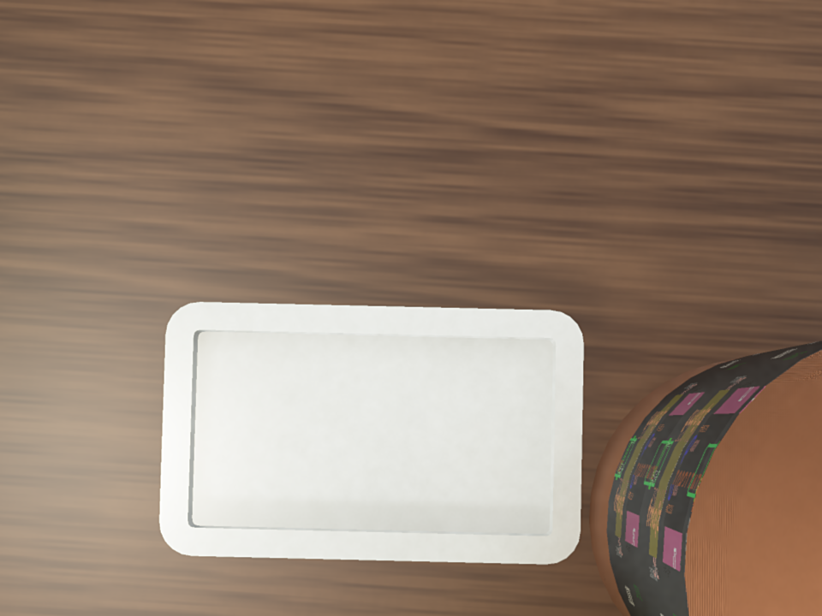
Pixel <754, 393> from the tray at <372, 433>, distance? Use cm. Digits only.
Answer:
15.8
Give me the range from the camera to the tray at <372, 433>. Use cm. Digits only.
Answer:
41.9
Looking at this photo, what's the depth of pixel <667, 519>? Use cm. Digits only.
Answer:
29.3
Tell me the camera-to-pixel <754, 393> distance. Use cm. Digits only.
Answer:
27.5
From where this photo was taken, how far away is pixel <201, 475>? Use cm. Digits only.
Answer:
41.8
